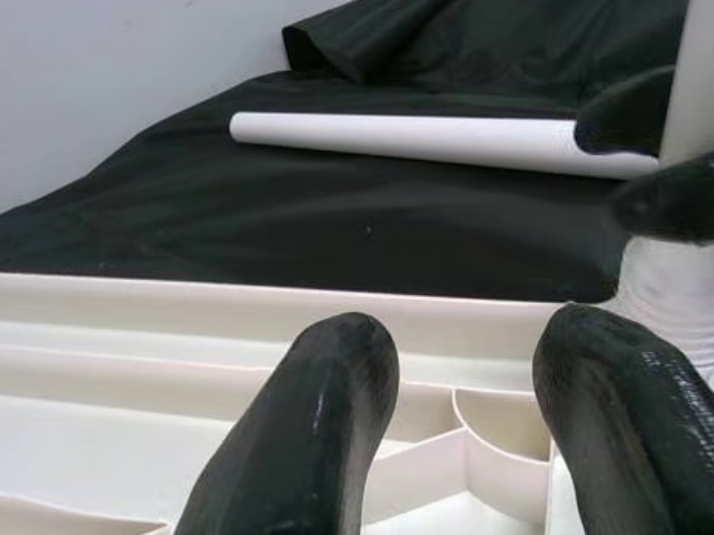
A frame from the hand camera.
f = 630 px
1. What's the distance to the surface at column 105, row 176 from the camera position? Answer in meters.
Roughly 0.559 meters.
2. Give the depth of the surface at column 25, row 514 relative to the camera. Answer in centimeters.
24.0 centimeters.
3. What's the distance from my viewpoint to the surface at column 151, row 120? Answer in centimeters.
I'd estimate 60.4 centimeters.
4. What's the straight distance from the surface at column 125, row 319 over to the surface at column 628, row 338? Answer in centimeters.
Estimated: 29.5 centimeters.
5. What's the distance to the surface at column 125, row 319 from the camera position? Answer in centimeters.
32.7 centimeters or so.
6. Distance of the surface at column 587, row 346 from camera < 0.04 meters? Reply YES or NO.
NO
